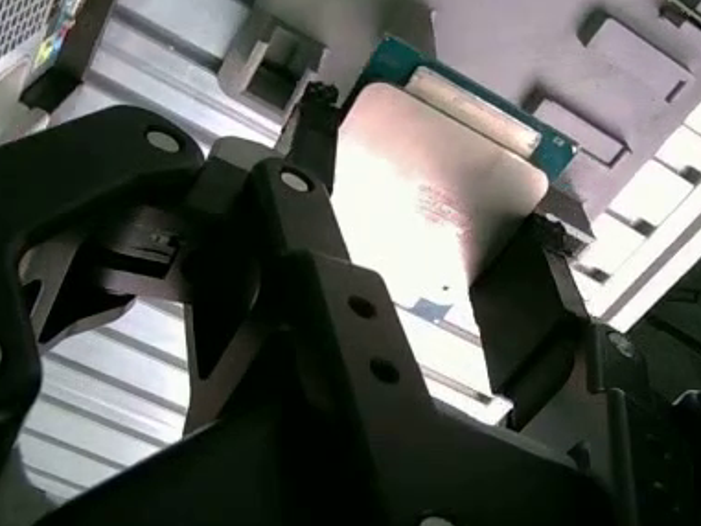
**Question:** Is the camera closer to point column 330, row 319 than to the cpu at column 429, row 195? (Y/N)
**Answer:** Y.

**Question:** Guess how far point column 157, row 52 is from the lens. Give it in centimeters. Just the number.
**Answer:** 37.1

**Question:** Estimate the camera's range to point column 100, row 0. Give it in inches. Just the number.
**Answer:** 13.3

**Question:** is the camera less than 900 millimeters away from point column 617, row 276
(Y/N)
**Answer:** Y.

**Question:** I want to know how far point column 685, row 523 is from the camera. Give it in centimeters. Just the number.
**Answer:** 8.1

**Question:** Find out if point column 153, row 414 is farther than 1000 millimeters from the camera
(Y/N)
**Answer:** N.

